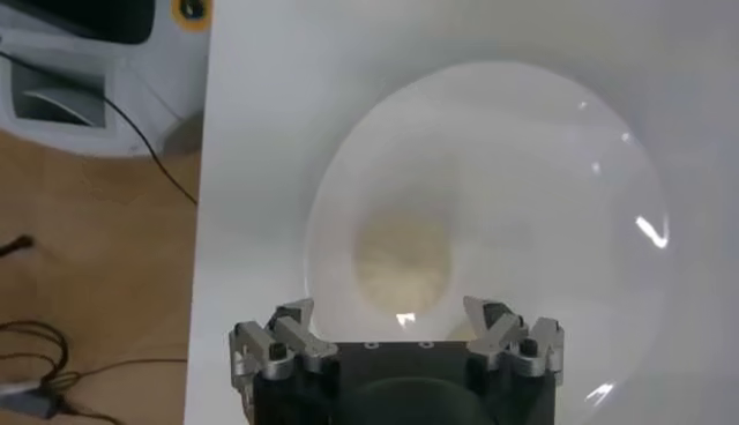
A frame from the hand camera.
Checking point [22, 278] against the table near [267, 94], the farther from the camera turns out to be point [22, 278].
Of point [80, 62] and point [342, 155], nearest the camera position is point [342, 155].
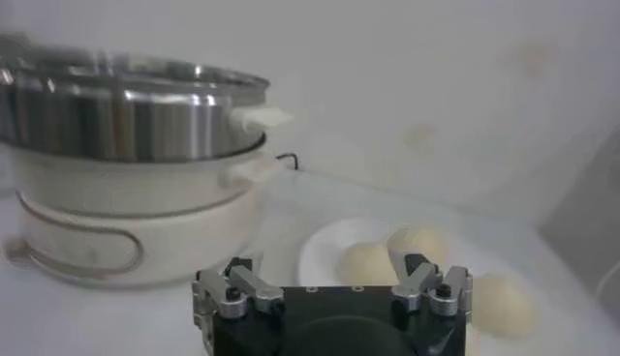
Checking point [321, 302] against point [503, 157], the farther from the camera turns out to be point [503, 157].
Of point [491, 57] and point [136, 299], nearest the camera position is point [136, 299].
